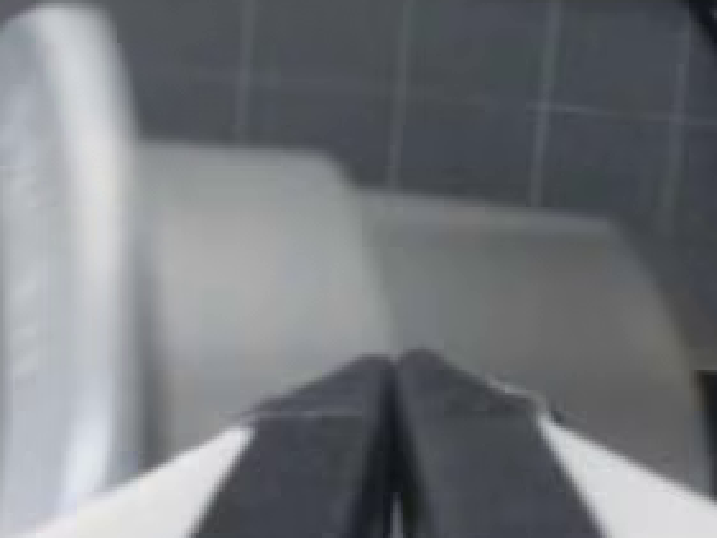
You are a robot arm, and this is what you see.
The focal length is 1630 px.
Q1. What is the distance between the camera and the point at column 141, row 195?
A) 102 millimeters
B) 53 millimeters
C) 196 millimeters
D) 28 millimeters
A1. C)

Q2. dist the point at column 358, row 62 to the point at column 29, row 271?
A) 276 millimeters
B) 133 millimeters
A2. A)

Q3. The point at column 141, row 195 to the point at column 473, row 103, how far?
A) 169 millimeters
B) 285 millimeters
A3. B)

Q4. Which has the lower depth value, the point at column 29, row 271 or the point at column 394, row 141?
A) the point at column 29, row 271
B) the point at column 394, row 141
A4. A)

